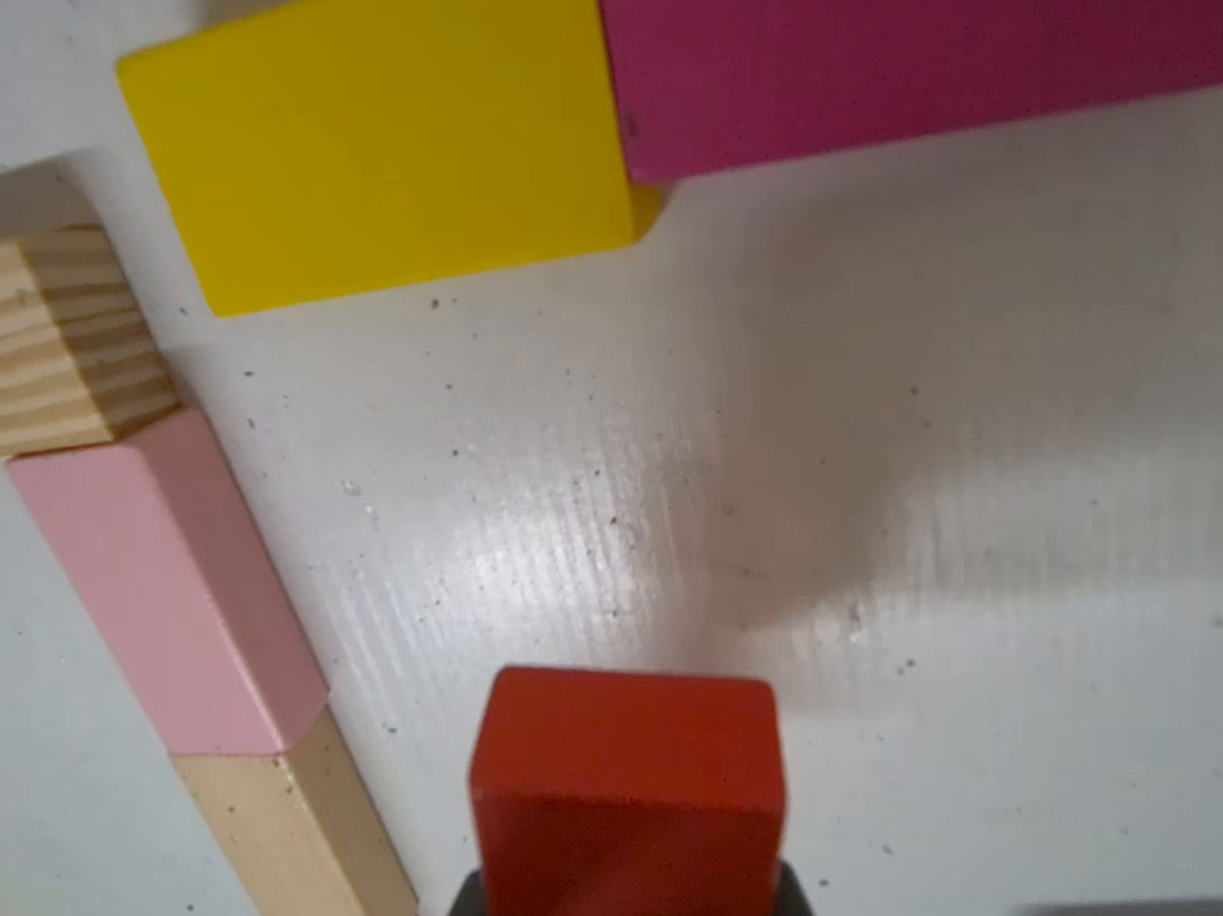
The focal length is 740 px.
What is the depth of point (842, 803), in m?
0.132
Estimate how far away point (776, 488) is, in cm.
11.0
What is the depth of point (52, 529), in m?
0.126
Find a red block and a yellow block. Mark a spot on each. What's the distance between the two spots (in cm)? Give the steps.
Red block: at (630, 794), depth ≈ 6.9 cm
Yellow block: at (379, 135), depth ≈ 8.8 cm
Offset in the image plane ≈ 7.2 cm
Depth offset = 8.8 - 6.9 = 1.9 cm
Total distance = √(offset in the image plane² + depth offset²) = √(7.2² + 1.9²) = 7.4 cm
